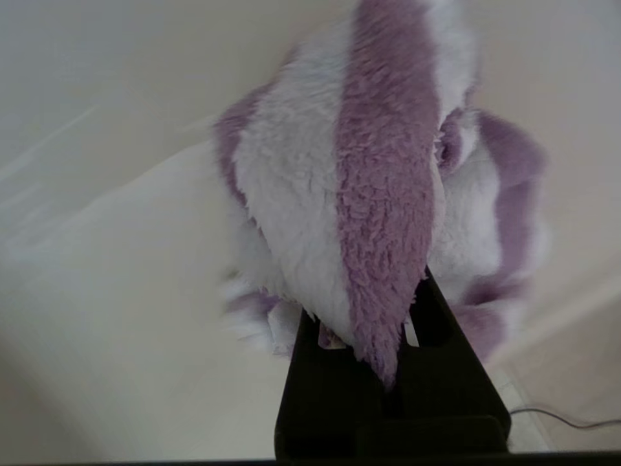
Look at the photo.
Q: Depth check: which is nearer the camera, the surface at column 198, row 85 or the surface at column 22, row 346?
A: surface at column 198, row 85
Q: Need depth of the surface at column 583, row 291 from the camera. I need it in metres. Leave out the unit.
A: 0.232
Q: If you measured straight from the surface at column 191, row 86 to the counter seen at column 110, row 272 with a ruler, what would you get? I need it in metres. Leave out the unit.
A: 0.107
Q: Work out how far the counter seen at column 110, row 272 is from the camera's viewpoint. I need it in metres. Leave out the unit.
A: 0.227
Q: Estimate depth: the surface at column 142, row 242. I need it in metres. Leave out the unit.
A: 0.223
